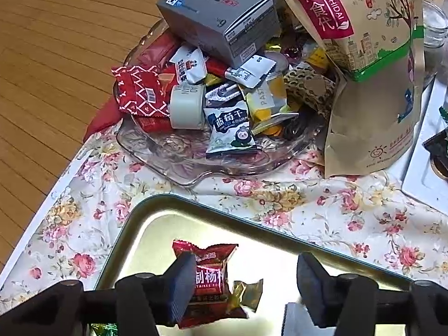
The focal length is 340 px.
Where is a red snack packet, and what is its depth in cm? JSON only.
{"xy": [209, 302], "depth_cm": 27.7}
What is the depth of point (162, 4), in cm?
34.8
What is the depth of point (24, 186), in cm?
66.3
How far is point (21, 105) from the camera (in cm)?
75.0
